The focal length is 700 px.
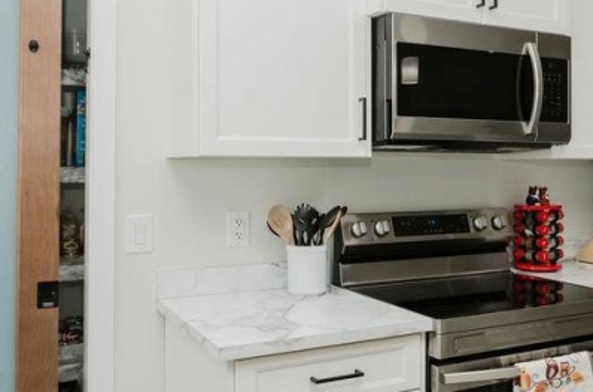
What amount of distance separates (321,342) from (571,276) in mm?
1305

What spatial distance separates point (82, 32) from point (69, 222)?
0.76 m

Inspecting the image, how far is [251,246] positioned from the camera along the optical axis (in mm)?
2427

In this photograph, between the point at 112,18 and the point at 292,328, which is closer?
the point at 292,328

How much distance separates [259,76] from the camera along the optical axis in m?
2.04

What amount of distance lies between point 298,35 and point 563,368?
1.26 metres

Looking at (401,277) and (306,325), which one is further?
(401,277)

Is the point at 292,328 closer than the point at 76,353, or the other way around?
the point at 292,328

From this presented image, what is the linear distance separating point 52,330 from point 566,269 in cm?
193

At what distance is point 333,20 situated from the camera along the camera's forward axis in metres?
2.12

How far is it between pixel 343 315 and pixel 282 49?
2.60ft

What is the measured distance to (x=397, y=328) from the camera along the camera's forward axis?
1.86 meters

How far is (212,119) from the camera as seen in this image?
2.00m

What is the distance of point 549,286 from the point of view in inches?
92.1

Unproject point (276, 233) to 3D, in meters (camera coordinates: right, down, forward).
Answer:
(-0.06, 0.12, 2.37)

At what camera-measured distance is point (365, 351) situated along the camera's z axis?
1.86 meters

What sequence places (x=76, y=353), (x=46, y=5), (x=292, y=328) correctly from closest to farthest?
(x=292, y=328)
(x=46, y=5)
(x=76, y=353)

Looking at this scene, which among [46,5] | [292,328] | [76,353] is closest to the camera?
[292,328]

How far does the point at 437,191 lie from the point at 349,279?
58 centimetres

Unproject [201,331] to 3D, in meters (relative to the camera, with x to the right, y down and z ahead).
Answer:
(-0.24, 0.35, 1.86)

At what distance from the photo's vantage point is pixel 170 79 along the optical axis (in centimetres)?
227

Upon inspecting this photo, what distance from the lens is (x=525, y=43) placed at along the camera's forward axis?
230cm

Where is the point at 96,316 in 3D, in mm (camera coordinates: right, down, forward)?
(-603, 367, 2217)
